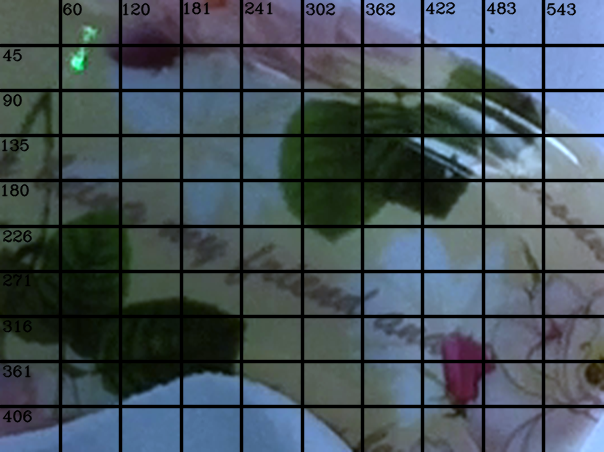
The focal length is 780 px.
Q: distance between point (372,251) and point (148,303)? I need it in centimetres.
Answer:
~2.6 cm
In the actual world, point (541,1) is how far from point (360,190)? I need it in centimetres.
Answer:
~2.9 cm
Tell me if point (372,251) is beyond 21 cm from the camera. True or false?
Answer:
False
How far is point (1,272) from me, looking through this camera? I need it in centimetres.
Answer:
~8.4 cm
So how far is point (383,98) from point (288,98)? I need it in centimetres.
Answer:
~1.1 cm
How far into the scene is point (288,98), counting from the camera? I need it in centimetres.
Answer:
~8.1 cm
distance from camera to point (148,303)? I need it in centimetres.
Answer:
~8.6 cm
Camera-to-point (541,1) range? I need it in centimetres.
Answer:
~8.1 cm
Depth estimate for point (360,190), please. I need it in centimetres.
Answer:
~8.4 cm
